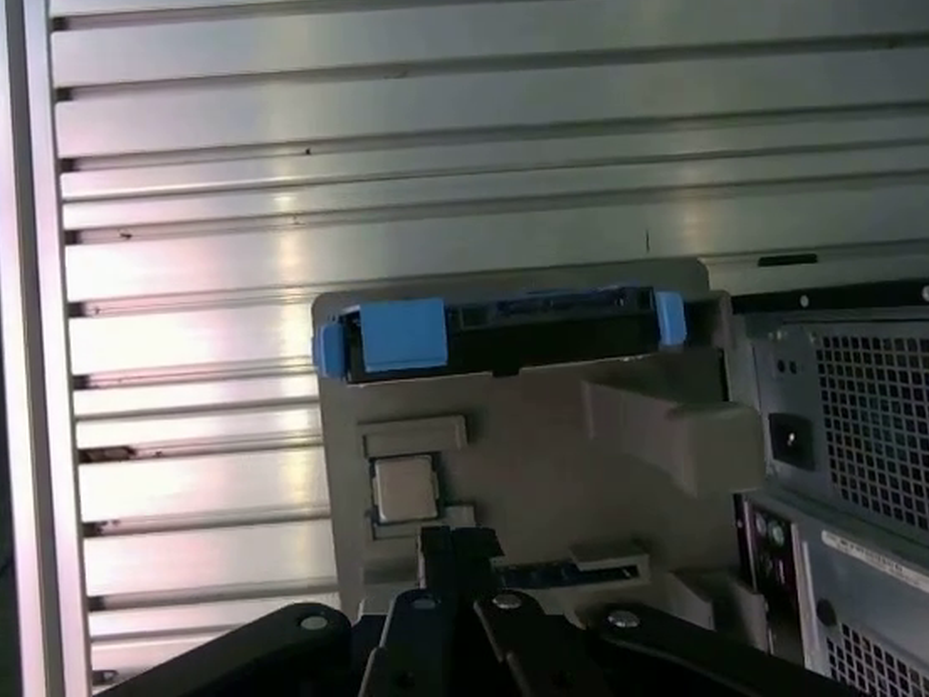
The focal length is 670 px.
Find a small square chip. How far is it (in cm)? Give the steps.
Position in the image: (404, 487)
Opposite edges: (405, 457), (405, 523)
Size in the image = 523 - 457 = 66 px
Real size ~ 3.3 cm
Depth = focal length * real size / size in the image = 670 * 3.3 / 66 = 33.5 cm
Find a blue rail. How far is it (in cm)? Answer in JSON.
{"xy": [397, 336], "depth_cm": 20.6}
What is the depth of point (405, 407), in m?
0.36
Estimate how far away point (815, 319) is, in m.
0.30
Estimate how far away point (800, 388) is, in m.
0.32
